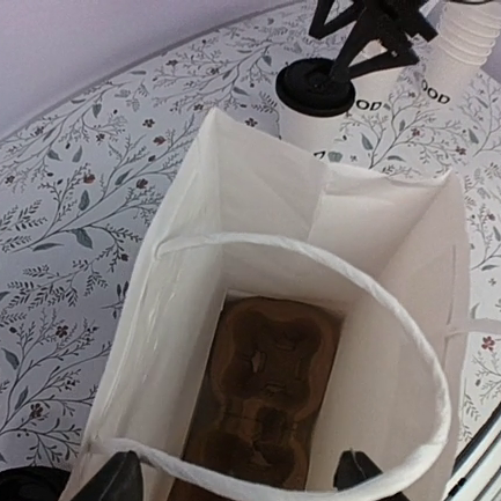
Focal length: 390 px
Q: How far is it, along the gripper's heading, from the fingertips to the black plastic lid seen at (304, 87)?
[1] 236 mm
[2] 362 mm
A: [2] 362 mm
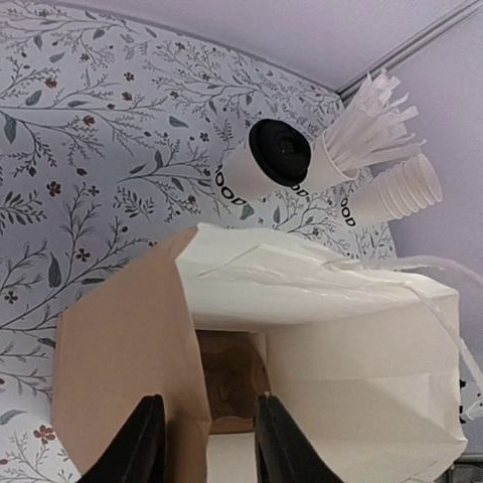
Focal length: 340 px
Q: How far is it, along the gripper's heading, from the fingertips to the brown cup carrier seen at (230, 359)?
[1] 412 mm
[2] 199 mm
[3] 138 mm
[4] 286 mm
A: [2] 199 mm
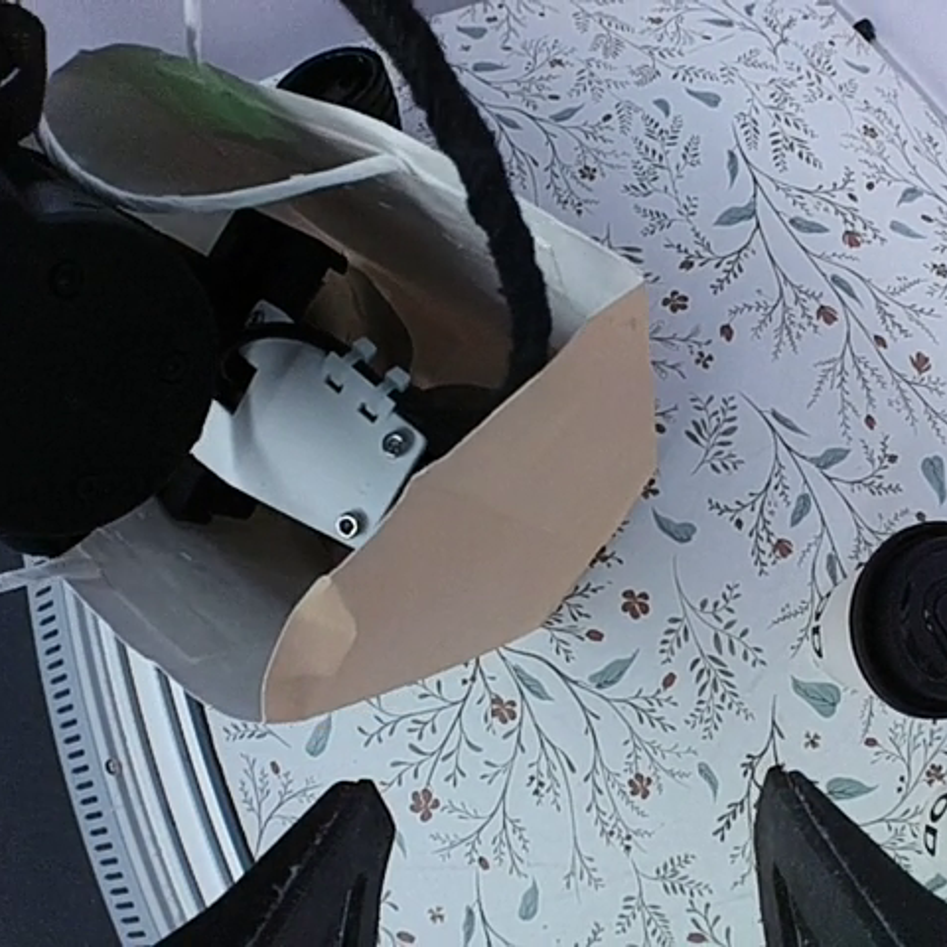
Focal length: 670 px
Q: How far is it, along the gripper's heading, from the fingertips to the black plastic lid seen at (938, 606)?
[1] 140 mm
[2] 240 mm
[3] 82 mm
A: [1] 140 mm
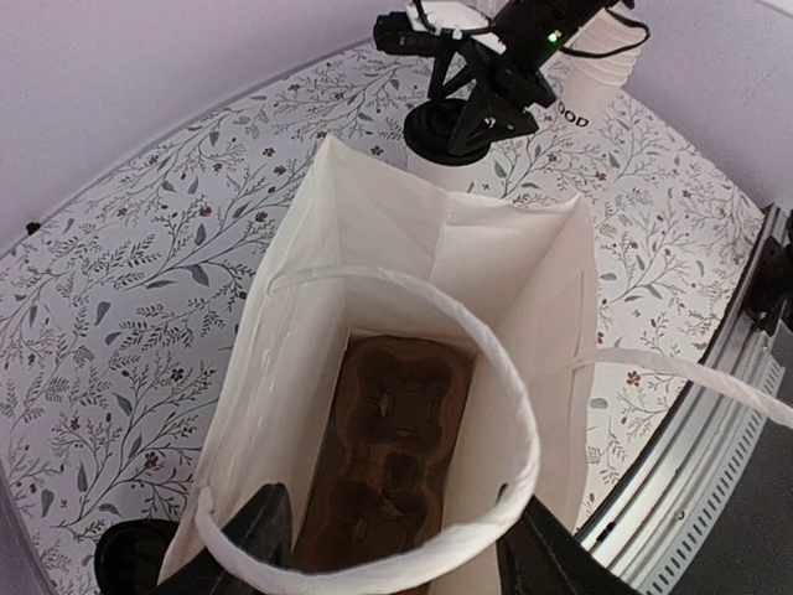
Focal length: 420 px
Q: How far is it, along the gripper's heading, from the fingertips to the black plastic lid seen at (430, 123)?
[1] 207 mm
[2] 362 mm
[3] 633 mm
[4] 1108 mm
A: [2] 362 mm
